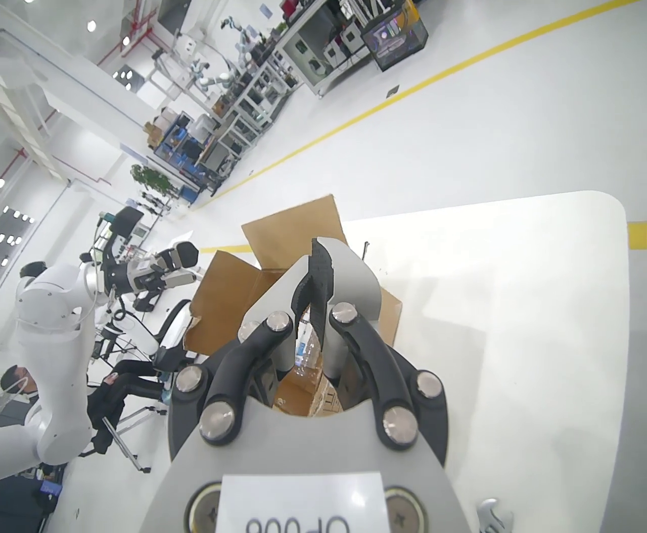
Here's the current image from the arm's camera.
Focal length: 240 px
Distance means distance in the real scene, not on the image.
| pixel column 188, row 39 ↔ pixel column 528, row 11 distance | 5.91m |
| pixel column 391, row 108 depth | 2.00m |
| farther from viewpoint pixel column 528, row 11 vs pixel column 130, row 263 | pixel column 528, row 11 |
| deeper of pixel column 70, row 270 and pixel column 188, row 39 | pixel column 188, row 39 |
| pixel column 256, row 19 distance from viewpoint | 4.40m |
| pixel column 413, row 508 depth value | 0.04m |
